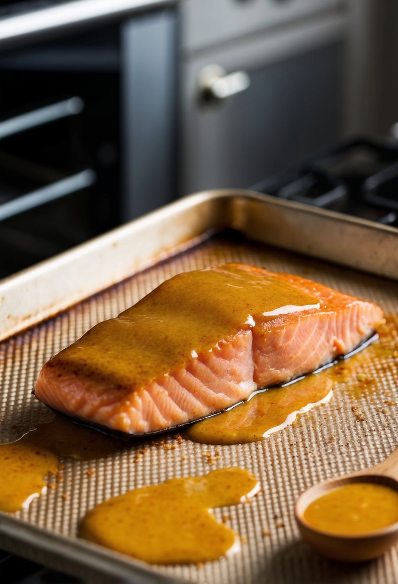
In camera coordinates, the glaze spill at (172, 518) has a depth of 543 mm.
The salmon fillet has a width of 66 mm.
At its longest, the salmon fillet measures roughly 165 mm.
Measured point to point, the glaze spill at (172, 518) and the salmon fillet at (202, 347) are 96 mm apart.
